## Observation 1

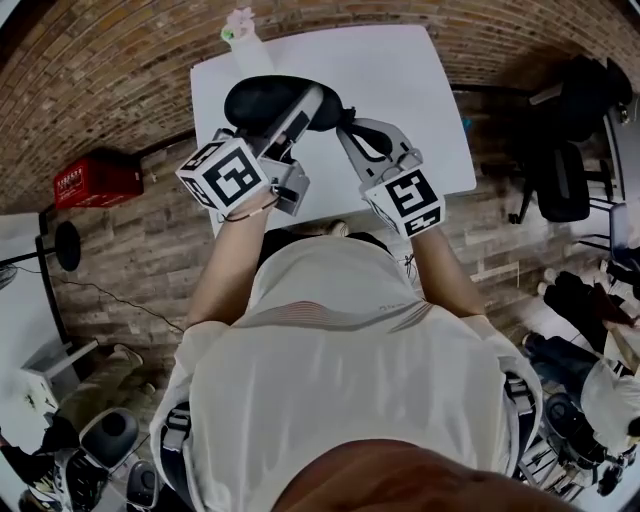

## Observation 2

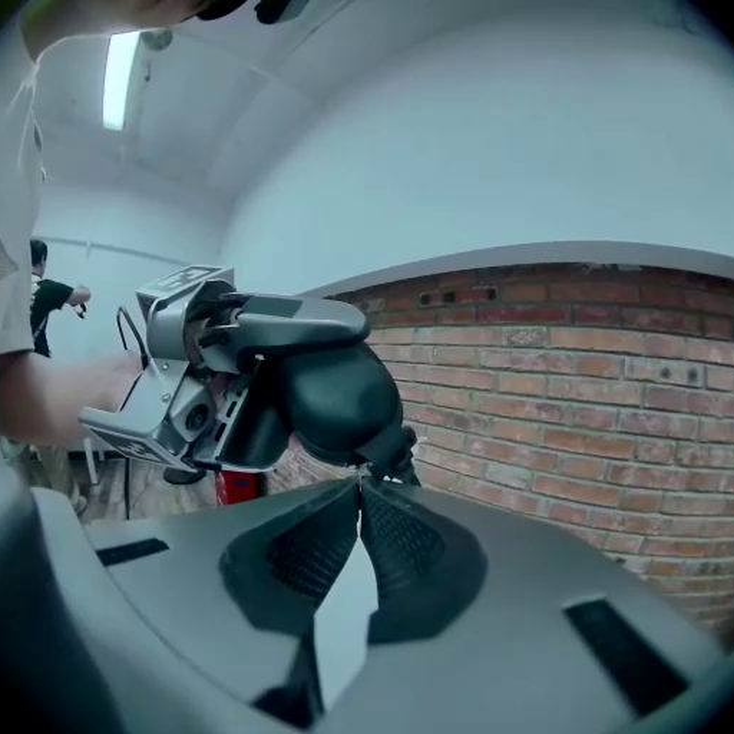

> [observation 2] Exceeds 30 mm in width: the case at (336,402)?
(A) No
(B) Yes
(B)
